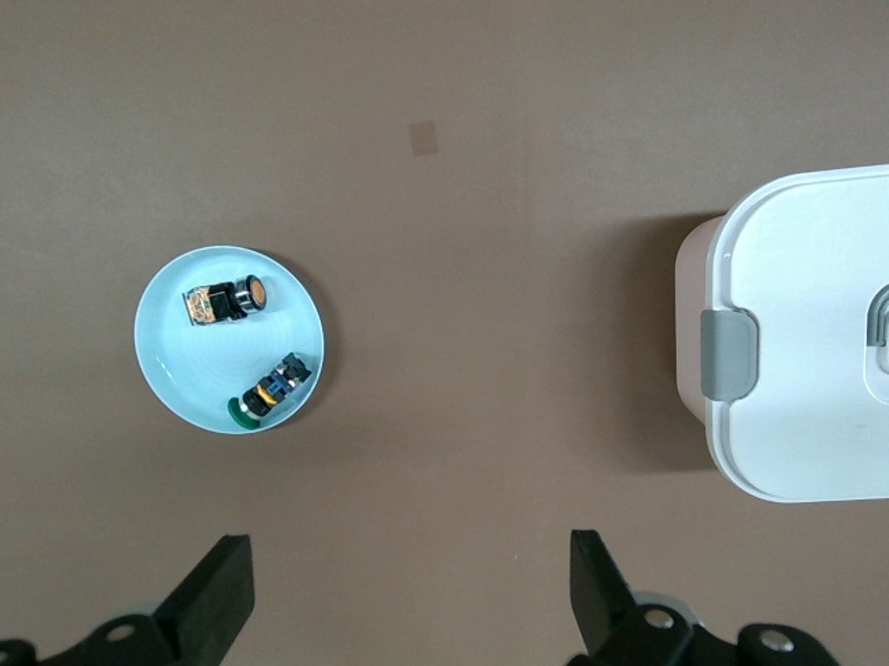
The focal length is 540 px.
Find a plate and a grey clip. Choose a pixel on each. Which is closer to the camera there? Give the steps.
Plate: at (174, 354), depth ≈ 54.2 cm
Grey clip: at (732, 354), depth ≈ 37.2 cm
Comparison: 37.2 < 54.2
Closer: grey clip
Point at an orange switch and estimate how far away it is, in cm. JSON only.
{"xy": [225, 300], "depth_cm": 49.8}
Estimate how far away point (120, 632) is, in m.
0.102
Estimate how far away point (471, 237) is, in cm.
51.5
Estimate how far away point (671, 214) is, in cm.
50.7
